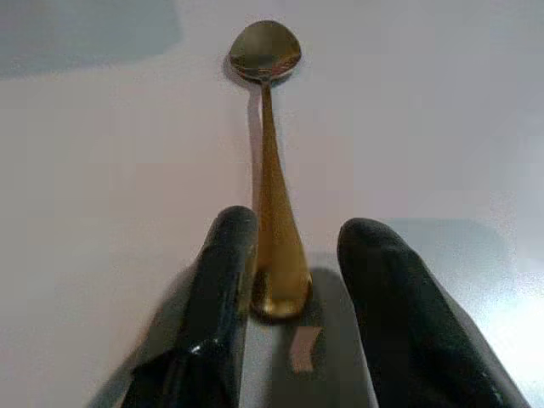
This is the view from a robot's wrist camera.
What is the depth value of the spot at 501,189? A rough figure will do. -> around 13 centimetres
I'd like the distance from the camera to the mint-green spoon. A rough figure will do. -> There isn't a mint-green spoon in this view.
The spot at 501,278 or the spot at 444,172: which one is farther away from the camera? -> the spot at 444,172
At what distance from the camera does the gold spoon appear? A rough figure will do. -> around 13 centimetres
